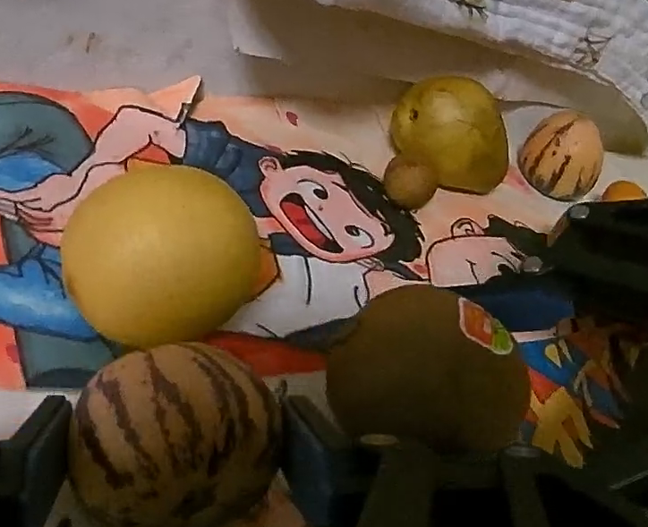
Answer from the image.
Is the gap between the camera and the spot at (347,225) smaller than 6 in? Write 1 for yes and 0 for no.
0

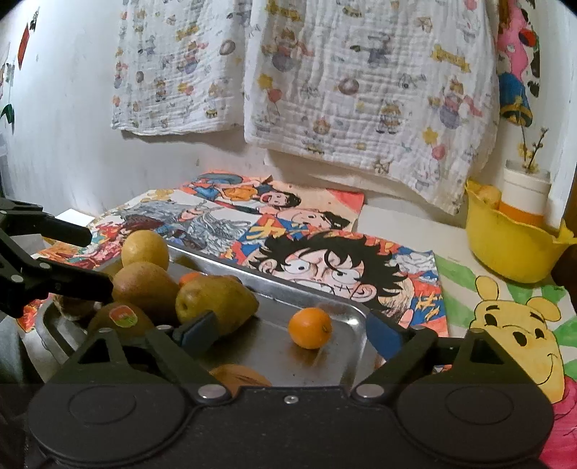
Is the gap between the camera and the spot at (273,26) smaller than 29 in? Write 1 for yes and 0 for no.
1

